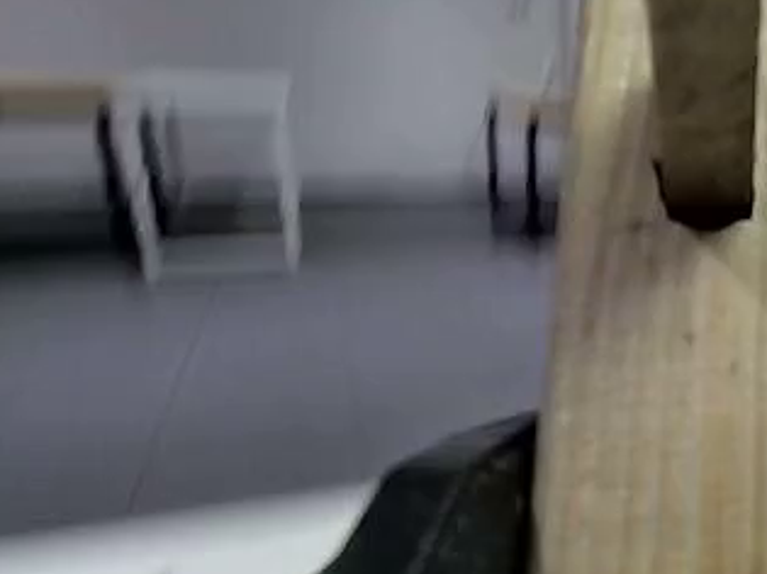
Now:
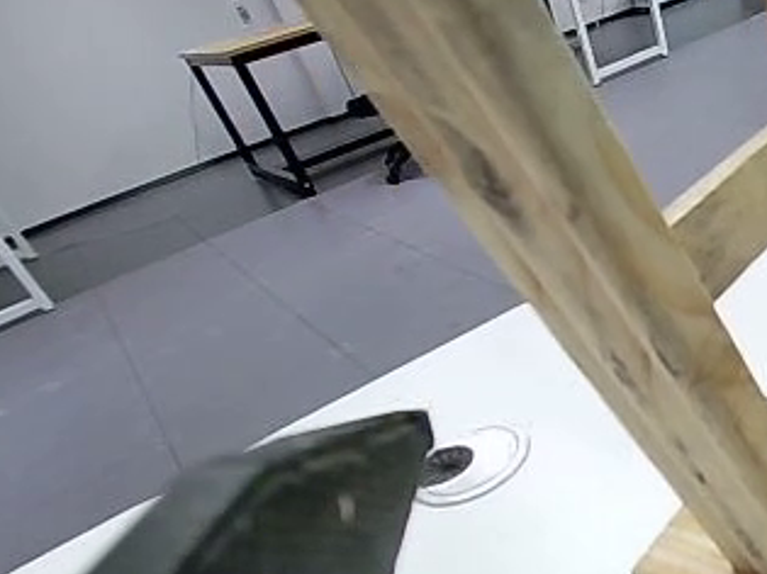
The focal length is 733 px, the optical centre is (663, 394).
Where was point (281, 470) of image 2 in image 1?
on the gripper
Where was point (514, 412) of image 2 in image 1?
out of view
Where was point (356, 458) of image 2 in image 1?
on the gripper
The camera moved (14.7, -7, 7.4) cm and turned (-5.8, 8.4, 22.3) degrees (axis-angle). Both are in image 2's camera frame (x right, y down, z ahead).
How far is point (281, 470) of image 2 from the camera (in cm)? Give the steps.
Match in image 1: it moves with the camera, so can't triangulate
Depth ≈ 6.8 cm
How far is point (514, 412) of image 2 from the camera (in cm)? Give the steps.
Match in image 1: out of view, so can't triangulate
Depth ≈ 41.0 cm
